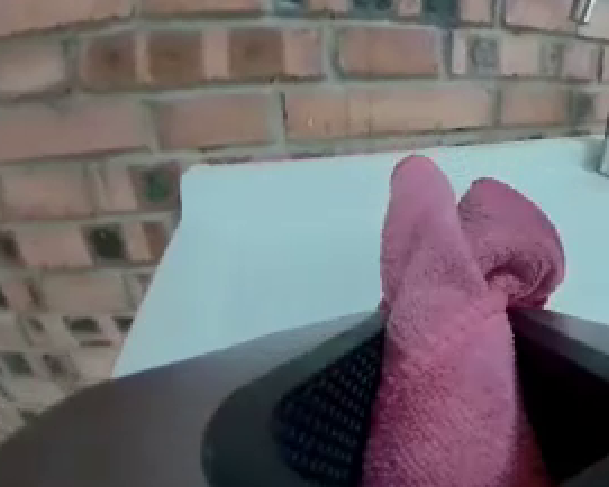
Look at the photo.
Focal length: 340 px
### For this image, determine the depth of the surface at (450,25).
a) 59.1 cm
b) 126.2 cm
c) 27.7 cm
c

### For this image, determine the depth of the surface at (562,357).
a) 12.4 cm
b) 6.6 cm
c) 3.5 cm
b

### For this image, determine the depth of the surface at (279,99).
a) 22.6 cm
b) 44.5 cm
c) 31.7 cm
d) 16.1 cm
c

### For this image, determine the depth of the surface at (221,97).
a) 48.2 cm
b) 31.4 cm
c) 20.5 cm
b

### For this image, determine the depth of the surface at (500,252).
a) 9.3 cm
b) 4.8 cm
a

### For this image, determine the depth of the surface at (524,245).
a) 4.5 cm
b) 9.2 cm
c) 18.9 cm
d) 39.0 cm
b

